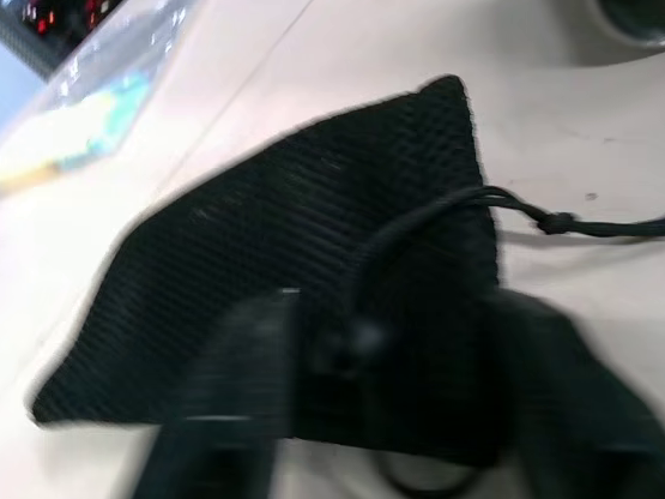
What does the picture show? A black mesh fabric item, likely a pouch, with a knotted dark cord lies on a pale surface between the gripper's fingers.
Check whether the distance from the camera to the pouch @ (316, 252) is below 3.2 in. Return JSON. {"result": false}
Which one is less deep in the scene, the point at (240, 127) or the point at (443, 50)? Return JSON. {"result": "point at (443, 50)"}
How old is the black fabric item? The photo can't show how old it is.
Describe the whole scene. A black textured fabric item lies on a pale surface, with a knotted dark cord running off to the right and blurry dark gripper fingers in the foreground. At the upper left is a clear plastic package with something teal and yellow in it, near a dark area with red spots. Part of a rounded, greyish object shows at the upper right corner.
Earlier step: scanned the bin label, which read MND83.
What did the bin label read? It read MND83.
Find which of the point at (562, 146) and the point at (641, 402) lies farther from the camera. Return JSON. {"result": "point at (562, 146)"}
